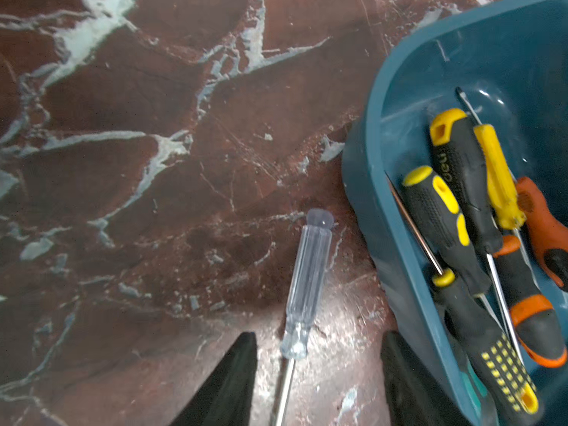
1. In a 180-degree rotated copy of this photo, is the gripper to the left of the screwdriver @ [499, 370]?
no
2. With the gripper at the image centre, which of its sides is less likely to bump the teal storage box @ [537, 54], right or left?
left
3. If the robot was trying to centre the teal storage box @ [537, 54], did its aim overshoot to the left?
yes
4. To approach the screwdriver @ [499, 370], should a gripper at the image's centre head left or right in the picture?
right
